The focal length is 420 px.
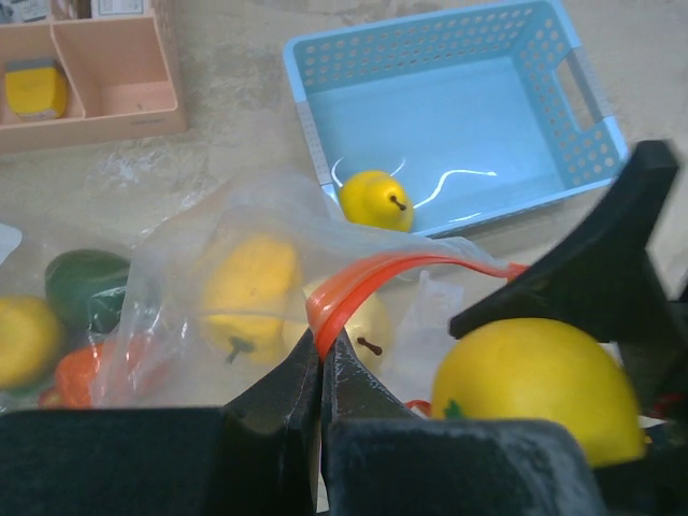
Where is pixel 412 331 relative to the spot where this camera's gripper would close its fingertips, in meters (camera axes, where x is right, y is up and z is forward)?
(0.071, -0.045, 0.269)

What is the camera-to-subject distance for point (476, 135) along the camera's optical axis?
0.47 metres

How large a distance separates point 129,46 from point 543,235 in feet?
1.50

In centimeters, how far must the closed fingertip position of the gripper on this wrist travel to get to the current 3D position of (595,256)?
11.1

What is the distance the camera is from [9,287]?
379mm

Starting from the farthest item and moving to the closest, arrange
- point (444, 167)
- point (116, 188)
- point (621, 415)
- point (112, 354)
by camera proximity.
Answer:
1. point (444, 167)
2. point (116, 188)
3. point (112, 354)
4. point (621, 415)

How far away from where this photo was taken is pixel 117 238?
401 millimetres

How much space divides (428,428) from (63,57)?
44.4 cm

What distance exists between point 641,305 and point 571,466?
0.568 feet

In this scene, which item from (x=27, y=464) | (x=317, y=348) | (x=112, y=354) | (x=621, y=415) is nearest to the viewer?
(x=27, y=464)

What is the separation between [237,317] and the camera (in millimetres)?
359

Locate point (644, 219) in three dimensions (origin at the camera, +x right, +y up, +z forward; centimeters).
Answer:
(10.9, 1.5, 15.3)

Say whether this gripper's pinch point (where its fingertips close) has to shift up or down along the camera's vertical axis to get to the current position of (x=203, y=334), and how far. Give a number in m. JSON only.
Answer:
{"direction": "down", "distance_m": 0.039}

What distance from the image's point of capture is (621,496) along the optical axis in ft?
0.36

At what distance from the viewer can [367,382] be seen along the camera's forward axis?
0.09 m

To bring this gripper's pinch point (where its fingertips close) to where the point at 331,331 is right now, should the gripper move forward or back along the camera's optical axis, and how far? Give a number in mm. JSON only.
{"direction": "back", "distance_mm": 21}

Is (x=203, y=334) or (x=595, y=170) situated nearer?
(x=203, y=334)

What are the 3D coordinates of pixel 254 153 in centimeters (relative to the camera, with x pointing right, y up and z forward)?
(-10.0, 11.3, 43.6)

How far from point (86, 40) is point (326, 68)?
0.22 meters

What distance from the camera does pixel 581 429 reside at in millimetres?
140

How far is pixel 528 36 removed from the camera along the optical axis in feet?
1.51

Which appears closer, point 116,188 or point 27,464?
point 27,464

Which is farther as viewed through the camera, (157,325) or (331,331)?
(157,325)

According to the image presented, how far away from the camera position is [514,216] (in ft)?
1.51

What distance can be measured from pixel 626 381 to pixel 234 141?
39.7 cm

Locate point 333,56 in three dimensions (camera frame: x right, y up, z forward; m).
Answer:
(-0.016, 0.205, 0.415)

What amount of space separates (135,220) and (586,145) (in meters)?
0.46
